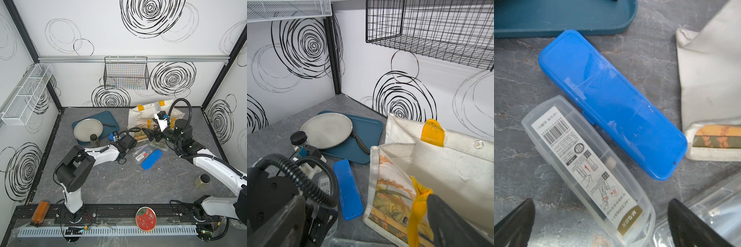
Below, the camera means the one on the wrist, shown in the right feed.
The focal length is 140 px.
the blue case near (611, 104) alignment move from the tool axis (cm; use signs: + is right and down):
(+0.8, -4.6)
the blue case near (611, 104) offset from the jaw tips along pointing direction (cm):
5.9
